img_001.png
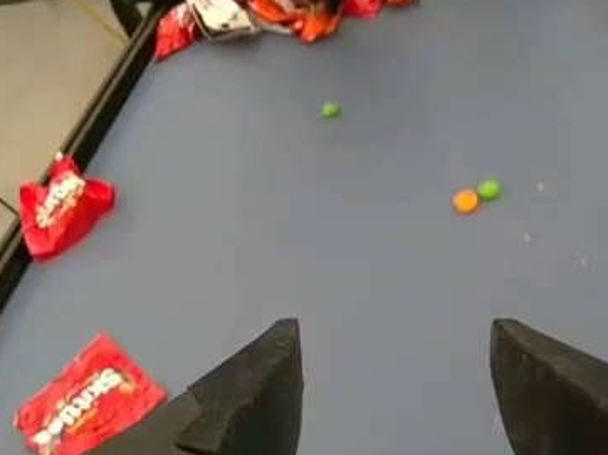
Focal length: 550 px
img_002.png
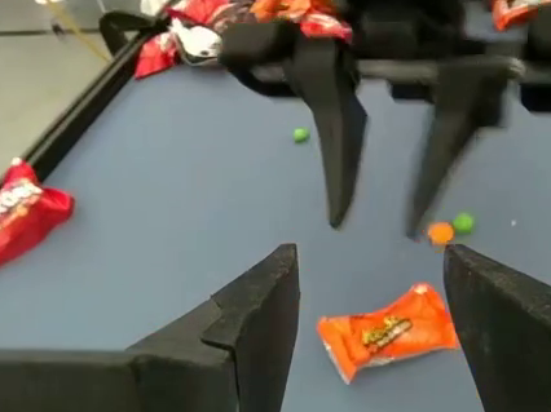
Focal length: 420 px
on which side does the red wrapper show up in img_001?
left
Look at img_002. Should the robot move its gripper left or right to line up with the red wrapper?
left
